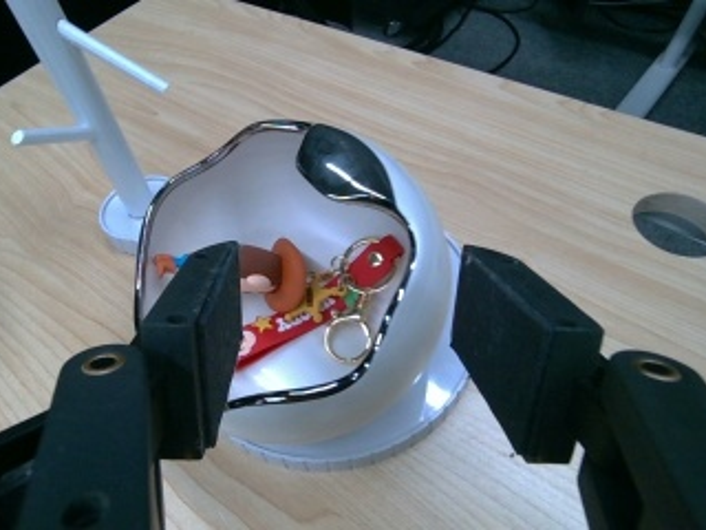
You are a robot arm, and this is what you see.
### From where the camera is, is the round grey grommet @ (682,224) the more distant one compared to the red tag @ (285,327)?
yes

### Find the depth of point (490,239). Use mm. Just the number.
298

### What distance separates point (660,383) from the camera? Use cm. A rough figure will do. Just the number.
7

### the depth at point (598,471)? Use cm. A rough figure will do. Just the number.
7

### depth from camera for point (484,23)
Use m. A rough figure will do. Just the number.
1.59

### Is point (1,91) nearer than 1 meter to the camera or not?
yes

